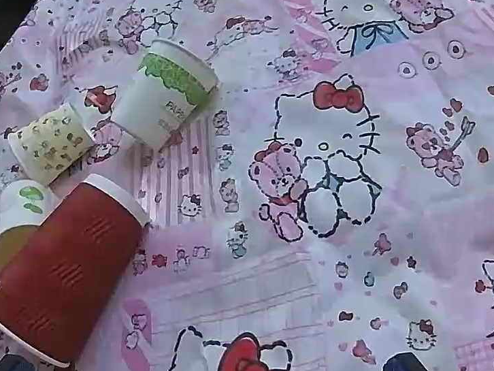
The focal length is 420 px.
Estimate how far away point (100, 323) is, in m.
0.313
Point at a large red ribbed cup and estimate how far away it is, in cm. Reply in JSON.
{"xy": [49, 297], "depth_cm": 26.7}
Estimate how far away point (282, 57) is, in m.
0.349
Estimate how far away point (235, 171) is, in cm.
31.3
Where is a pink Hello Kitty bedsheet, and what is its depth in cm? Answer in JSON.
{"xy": [476, 140], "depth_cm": 22.4}
